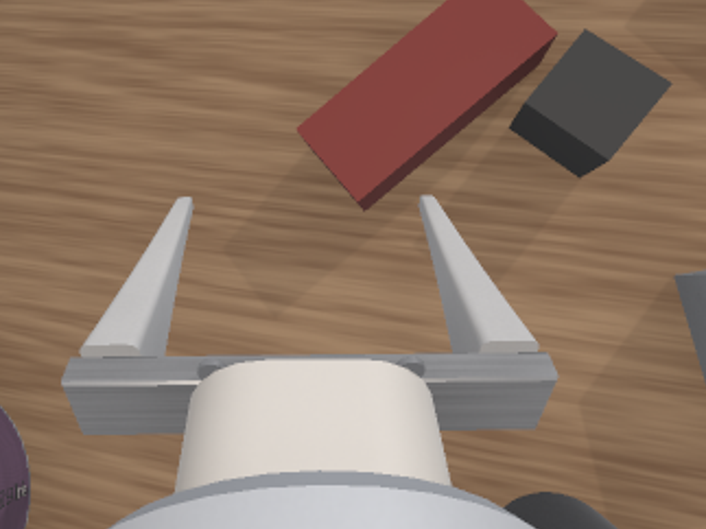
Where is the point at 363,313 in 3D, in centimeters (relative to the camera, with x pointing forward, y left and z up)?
(21.4, -0.3, -1.8)

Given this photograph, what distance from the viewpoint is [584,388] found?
206 millimetres

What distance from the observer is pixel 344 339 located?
214 millimetres

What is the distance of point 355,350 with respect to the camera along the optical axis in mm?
214

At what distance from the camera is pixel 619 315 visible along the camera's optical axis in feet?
0.674

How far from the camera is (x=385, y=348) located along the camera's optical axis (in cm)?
21.3

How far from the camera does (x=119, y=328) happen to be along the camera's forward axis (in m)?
0.102

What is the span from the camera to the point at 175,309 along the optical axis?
22.1 cm

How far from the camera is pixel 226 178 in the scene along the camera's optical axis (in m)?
0.220
